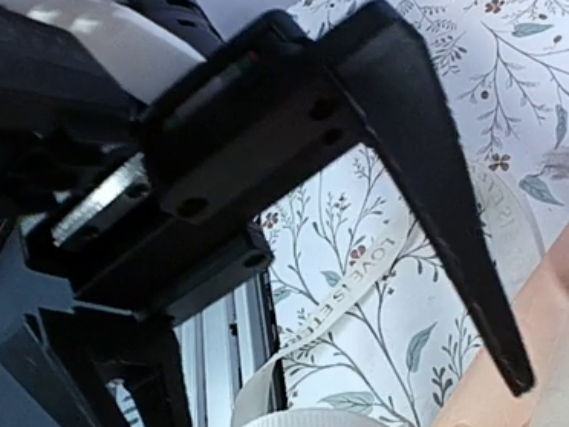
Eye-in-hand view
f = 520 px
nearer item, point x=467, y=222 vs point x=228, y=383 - point x=467, y=222
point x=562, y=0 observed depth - 0.339 meters
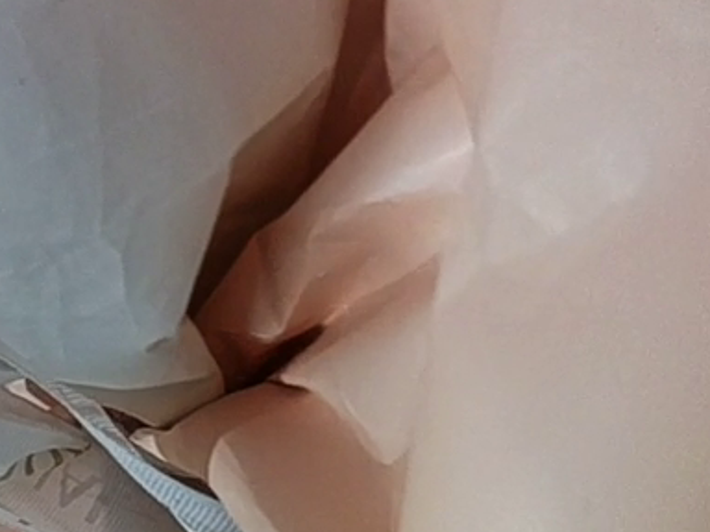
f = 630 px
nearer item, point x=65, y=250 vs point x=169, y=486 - point x=65, y=250
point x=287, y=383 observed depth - 0.094 meters
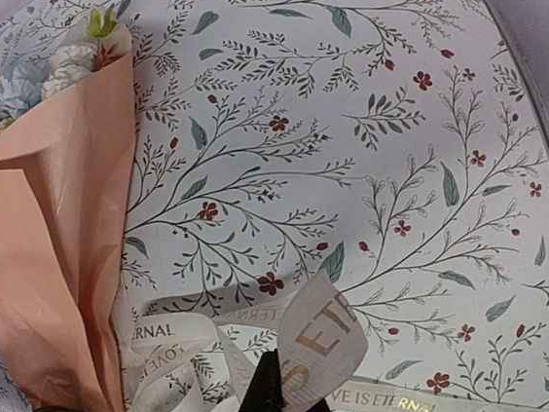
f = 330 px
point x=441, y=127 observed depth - 0.240 meters
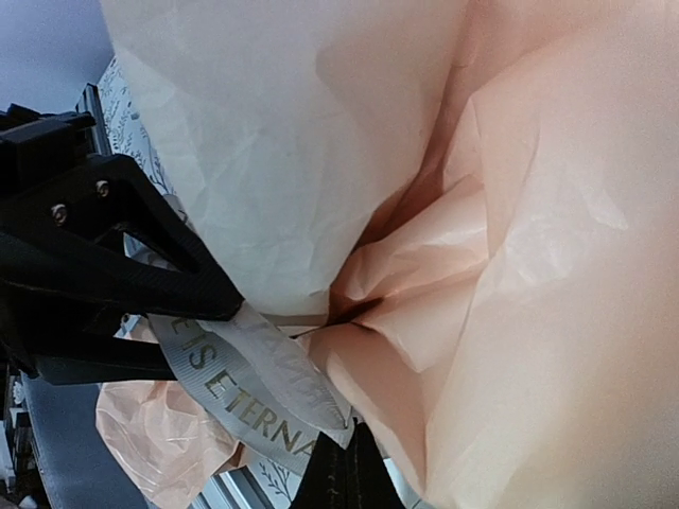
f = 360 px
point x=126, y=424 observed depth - 0.159 meters
